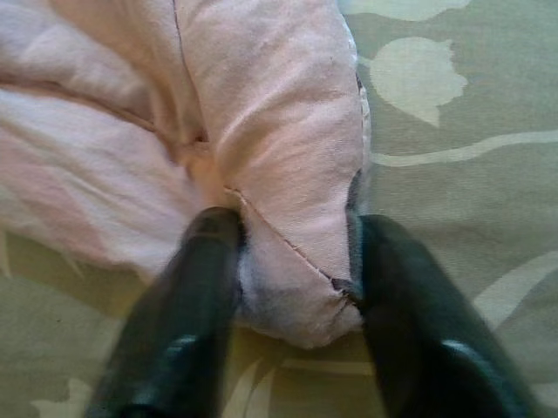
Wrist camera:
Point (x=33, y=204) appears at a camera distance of 10 cm.
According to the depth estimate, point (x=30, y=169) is 10 cm from the camera.
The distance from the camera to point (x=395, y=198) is 9 cm.
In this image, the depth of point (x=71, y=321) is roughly 10 cm.
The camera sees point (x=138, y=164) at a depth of 11 cm.
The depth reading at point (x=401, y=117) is 10 cm.
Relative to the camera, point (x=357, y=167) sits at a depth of 9 cm.
